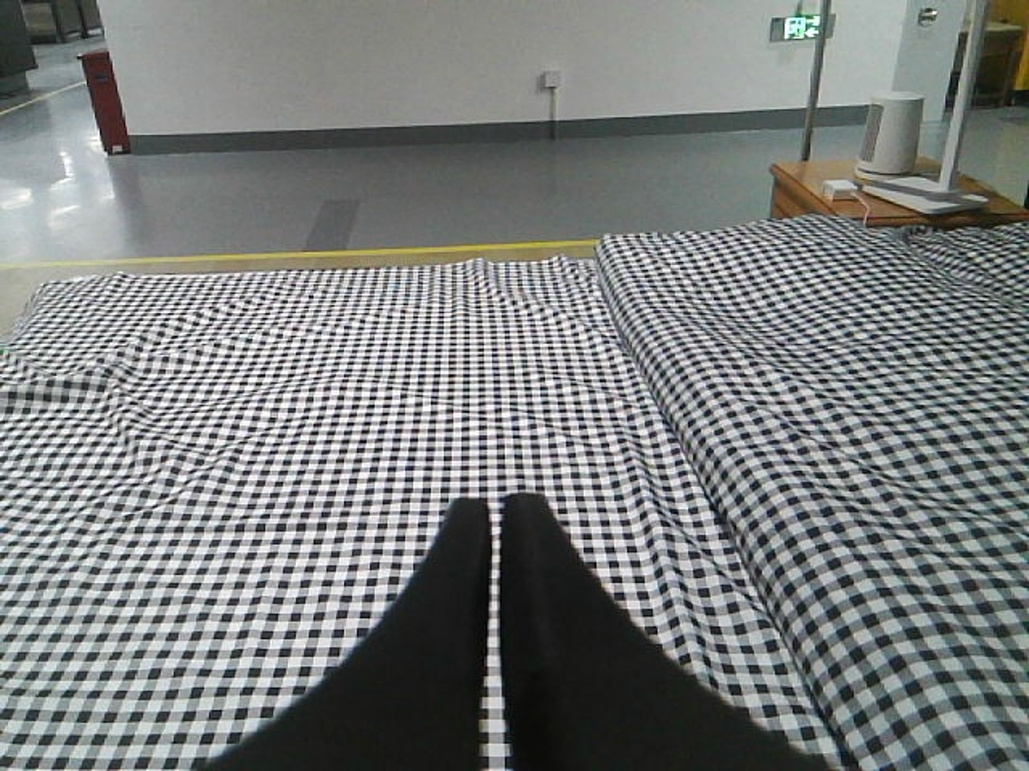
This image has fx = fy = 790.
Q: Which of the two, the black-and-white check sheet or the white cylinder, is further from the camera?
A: The white cylinder, by depth.
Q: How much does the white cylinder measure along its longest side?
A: About 0.6 ft, I think.
